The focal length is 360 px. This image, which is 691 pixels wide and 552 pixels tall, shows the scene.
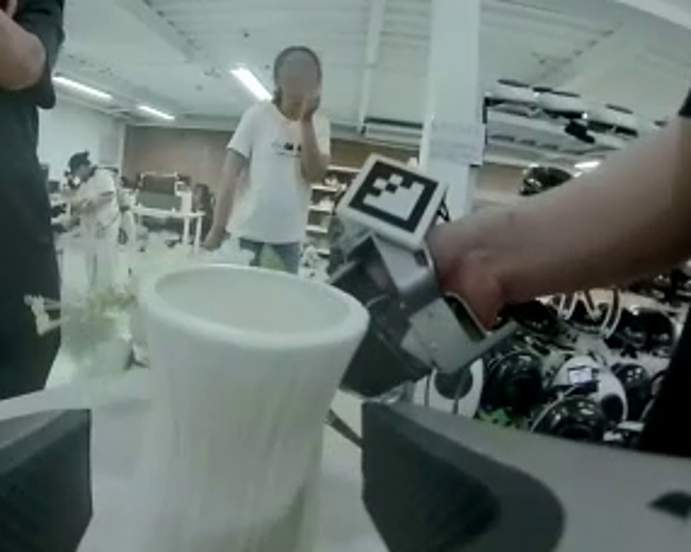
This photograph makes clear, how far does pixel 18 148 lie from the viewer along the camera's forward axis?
37.5cm

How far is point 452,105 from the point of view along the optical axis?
6.383ft

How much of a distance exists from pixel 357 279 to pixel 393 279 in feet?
0.095

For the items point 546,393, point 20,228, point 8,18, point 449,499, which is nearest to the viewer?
point 449,499

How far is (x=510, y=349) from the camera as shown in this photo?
174.9cm

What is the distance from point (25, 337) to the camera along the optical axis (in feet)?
1.420

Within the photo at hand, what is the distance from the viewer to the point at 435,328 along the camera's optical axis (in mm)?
261

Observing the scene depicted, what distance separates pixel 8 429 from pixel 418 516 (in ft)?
0.285

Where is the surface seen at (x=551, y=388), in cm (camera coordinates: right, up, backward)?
(88.5, -48.2, -153.6)

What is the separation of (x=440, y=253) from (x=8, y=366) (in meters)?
0.614

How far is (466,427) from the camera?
79mm

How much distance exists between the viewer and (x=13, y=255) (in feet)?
1.279

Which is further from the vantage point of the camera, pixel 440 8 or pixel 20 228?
pixel 440 8

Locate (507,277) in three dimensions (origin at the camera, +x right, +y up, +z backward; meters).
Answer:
(0.123, -0.003, -0.282)

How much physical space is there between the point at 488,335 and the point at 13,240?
0.599m

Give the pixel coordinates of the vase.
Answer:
(226,478)

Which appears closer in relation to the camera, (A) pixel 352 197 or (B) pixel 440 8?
(A) pixel 352 197

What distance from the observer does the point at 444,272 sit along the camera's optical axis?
286 mm
